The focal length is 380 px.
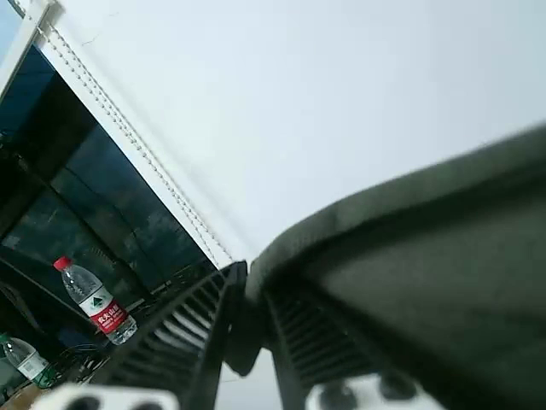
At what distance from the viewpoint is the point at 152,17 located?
514mm

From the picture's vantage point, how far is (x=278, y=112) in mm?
497

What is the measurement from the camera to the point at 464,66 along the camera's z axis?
1.359 ft

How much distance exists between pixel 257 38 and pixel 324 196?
0.709 ft

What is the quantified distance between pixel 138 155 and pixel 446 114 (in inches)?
16.67

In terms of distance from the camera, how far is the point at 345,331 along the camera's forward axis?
0.097 metres

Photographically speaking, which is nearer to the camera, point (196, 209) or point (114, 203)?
point (196, 209)

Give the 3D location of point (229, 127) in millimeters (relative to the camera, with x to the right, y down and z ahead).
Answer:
(-57, -107, 524)

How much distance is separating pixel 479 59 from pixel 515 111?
0.071 m

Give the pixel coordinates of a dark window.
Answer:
(79, 211)

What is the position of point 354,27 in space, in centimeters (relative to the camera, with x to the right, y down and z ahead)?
(9.1, -19.7, 42.7)

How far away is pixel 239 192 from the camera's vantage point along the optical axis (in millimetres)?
555

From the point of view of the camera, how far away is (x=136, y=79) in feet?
1.795

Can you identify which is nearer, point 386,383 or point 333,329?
point 386,383

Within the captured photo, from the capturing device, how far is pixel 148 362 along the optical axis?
8.6 cm

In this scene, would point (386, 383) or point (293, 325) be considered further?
point (293, 325)

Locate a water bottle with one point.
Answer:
[90,299]

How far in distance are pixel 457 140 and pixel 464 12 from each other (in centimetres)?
13.3

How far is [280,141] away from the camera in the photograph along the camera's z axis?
516 mm
